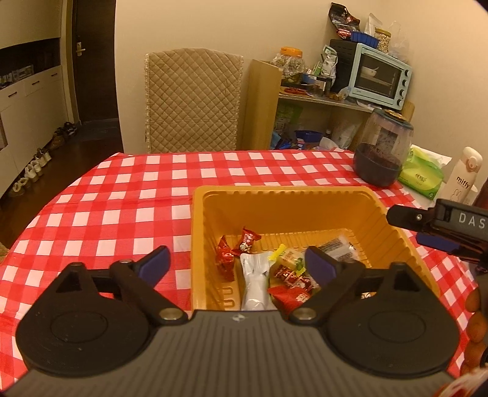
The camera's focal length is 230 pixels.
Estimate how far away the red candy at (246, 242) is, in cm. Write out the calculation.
True size ~ 3.1 cm
Edge pixels: (241, 253), (252, 231)
Apparent size = sqrt((252 - 241)**2 + (253 - 231)**2) = 25 px
Depth = focal length * true size / apparent size = 230 * 3.1 / 25 = 28.5 cm
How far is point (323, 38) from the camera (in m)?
1.01
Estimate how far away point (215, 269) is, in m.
0.23
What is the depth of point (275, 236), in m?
0.31
